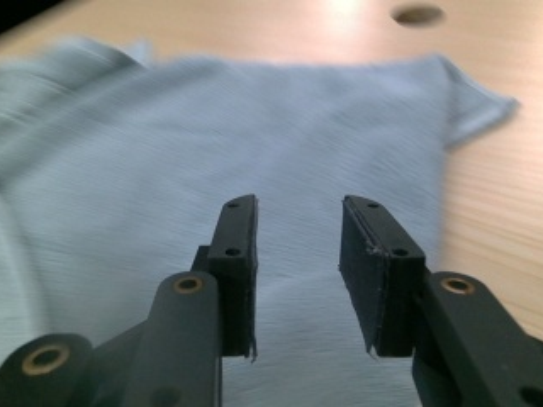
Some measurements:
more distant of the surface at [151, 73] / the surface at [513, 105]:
The surface at [151, 73]
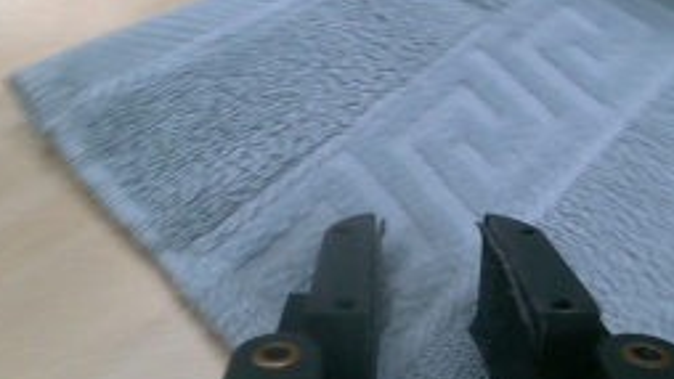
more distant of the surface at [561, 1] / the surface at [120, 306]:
The surface at [561, 1]
